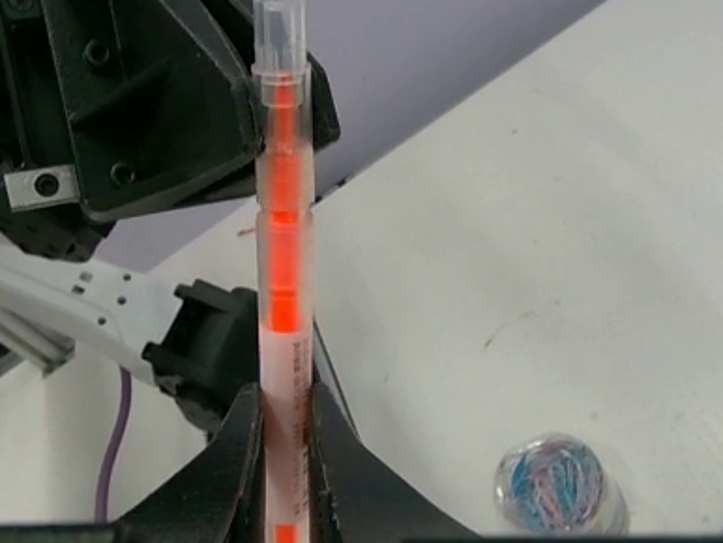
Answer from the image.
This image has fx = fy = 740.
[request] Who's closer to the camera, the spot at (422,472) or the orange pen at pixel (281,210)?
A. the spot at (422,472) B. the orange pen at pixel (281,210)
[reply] B. the orange pen at pixel (281,210)
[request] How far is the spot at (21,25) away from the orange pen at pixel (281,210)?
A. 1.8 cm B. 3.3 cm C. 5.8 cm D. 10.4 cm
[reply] D. 10.4 cm
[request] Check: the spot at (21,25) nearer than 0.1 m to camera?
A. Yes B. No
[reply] B. No
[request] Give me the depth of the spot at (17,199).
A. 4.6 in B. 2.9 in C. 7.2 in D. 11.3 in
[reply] C. 7.2 in
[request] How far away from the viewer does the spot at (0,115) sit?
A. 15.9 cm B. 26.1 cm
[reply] B. 26.1 cm
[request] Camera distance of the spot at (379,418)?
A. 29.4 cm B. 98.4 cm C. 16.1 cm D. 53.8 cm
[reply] D. 53.8 cm
